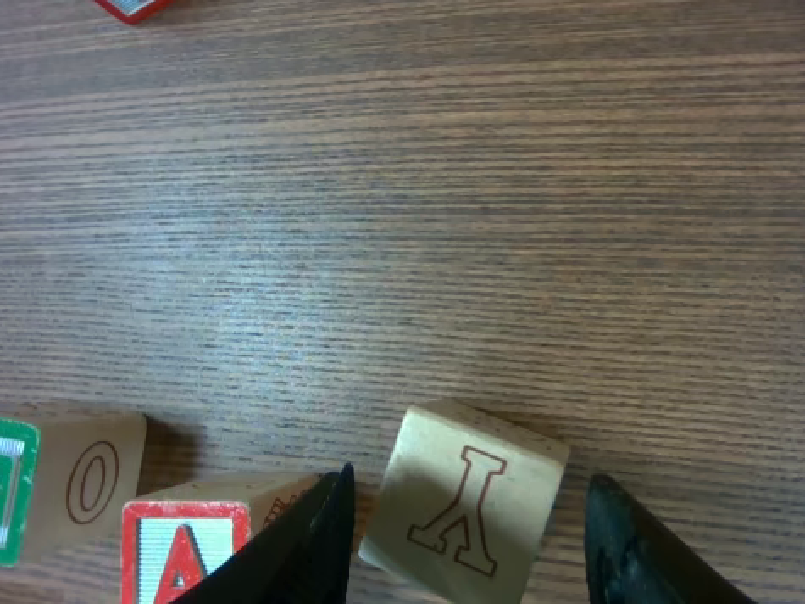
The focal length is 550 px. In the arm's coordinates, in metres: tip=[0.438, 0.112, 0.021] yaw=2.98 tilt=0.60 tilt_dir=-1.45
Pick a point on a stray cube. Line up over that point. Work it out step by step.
Stray cube: at (471, 475)
Spot straight below the gripper: (468, 498)
Offset right in the picture ≈ 0.000 m
Offset up in the picture ≈ 0.004 m
Picture right, in the arm's axes = (cos(yaw), sin(yaw)) = (cos(2.98), sin(2.98)) = (-0.987, 0.161)
Picture up, in the arm's axes = (-sin(yaw), cos(yaw)) = (-0.161, -0.987)
Move = offset right × picture right + offset up × picture up = 0.000 × (-0.987, 0.161) + 0.004 × (-0.161, -0.987) = (-0.001, -0.004) m
New position = tip + move = (0.438, 0.112) + (-0.001, -0.004) = (0.437, 0.108) m
Length of the move = √((-0.001)² + (-0.004)²) = 0.004 m
Lined up before moving (within 0.02 m)? 0.004 < 0.02, so yes
